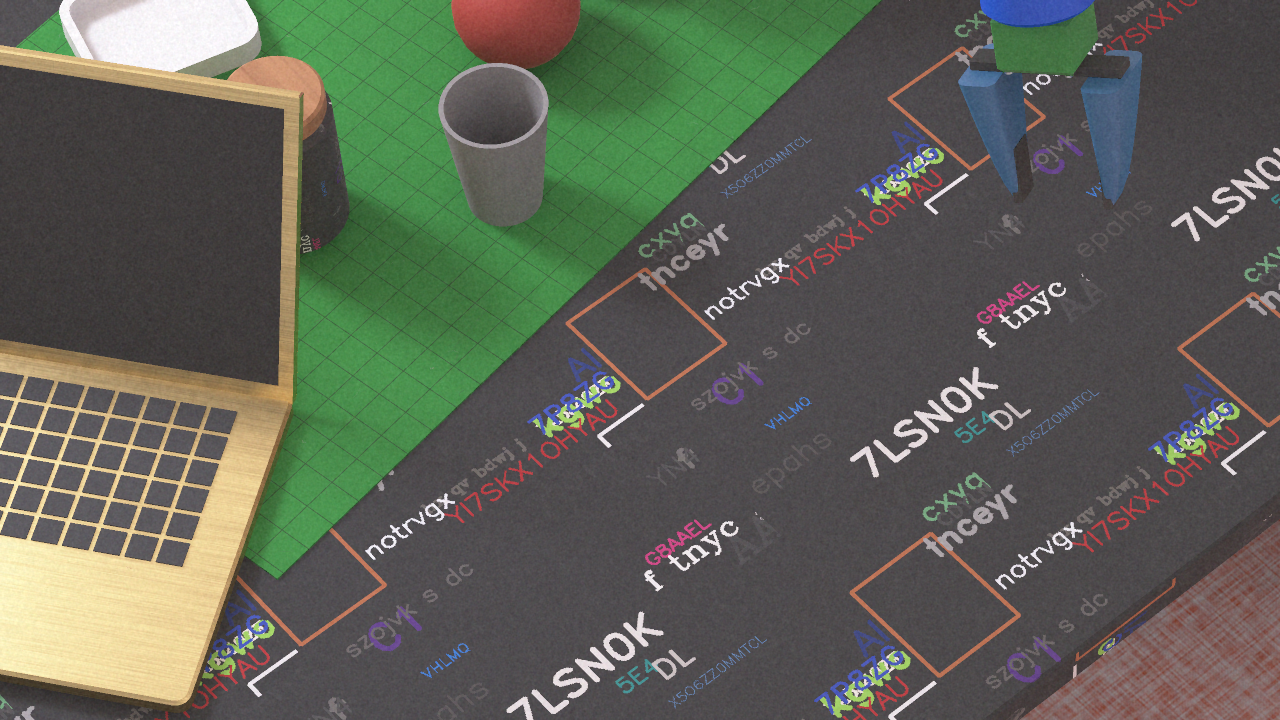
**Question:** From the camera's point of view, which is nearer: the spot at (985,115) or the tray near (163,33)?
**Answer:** The spot at (985,115)

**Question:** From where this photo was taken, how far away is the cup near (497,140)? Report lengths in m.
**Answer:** 2.71 metres

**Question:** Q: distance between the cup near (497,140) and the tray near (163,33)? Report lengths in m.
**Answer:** 0.25 metres

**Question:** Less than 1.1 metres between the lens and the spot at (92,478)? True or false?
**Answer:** False

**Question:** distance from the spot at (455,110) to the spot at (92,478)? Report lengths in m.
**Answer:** 0.31 metres

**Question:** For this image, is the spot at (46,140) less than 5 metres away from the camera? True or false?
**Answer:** True

